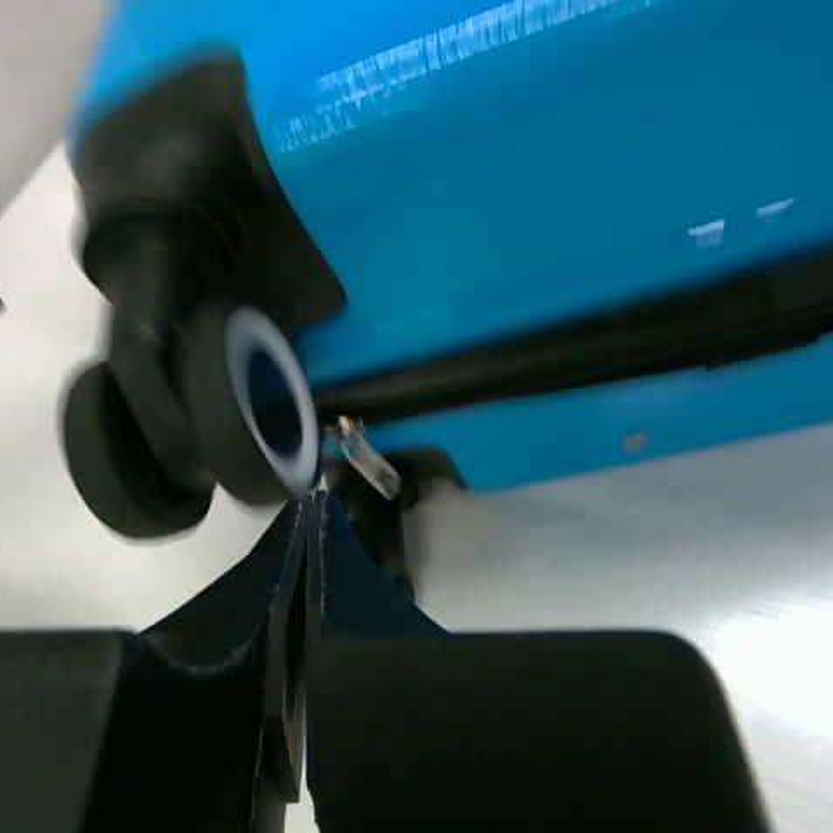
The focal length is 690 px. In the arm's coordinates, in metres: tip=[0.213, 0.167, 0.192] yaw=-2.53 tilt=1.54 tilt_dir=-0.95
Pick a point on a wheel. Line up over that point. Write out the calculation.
Wheel: pixel (249, 426)
Spot straight below the gripper: (501, 709)
Offset right in the picture ≈ -0.007 m
Offset up in the picture ≈ 0.012 m
Picture right, in the arm's axes = (cos(yaw), sin(yaw)) = (cos(-2.53), sin(-2.53)) = (-0.819, -0.574)
Picture up, in the arm's axes = (-sin(yaw), cos(yaw)) = (0.574, -0.819)
Move = offset right · picture right + offset up · picture up = -0.007 · (-0.819, -0.574) + 0.012 · (0.574, -0.819) = (0.013, -0.006) m
New position = tip + move = (0.213, 0.167) + (0.013, -0.006) = (0.226, 0.161) m
Distance to move = √(0.013² + (-0.006)²) = 0.014 m
Lined up already (within 0.02 m)? 0.014 < 0.02, so yes
